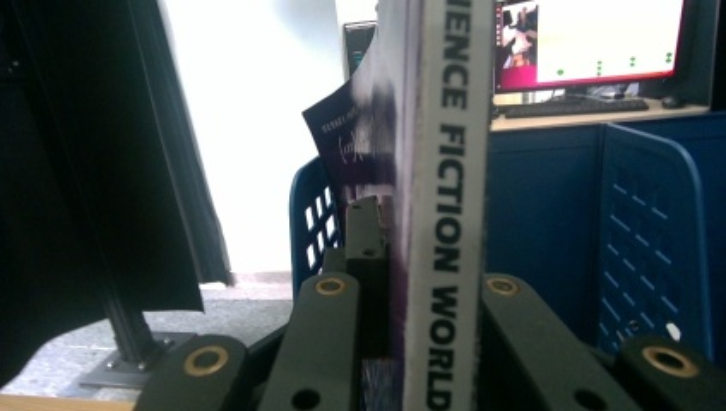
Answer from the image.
Where along the depth axis is pixel column 341, row 52, counting from the camera, in metres? Format: JSON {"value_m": 1.53}
Where along the depth axis is pixel column 36, row 131, counting from the camera, in metres? Format: JSON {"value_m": 1.19}
Where along the depth axis is pixel column 281, row 291, counting from the camera, in metres? Format: JSON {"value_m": 1.78}
Where along the depth axis is pixel column 52, row 281, counting from the camera, in metres? Format: JSON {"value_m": 1.25}
Where along the depth axis is pixel column 117, row 370, counting from the camera, in metres? Format: JSON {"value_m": 1.35}
Where along the depth axis is pixel column 502, row 319, counting from the camera, in metres? Format: JSON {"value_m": 0.06}
Work out how far pixel column 113, row 206 is from the camera's viewpoint. (in metres) Format: JSON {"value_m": 1.31}
